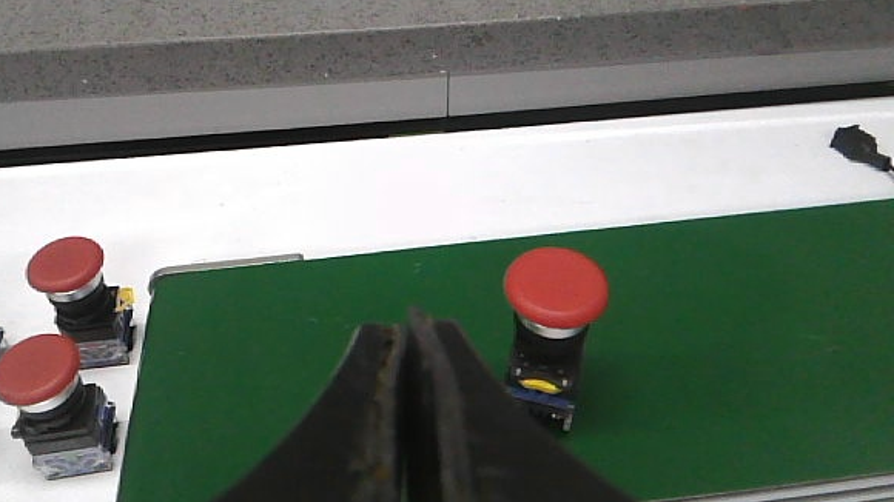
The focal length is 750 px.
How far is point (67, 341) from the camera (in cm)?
35.4
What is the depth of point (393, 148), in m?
0.573
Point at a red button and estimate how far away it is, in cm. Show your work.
Position in the image: (557, 287)
Opposite edges: (504, 288), (608, 288)
Size in pixels = 608 - 504 = 104 px
Physical size: about 3.8 cm
Distance from the camera = focal length * physical size / size in pixels = 750 * 3.8 / 104 = 27.4 cm
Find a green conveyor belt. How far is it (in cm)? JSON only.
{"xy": [737, 371], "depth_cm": 33.6}
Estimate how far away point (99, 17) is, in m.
0.533
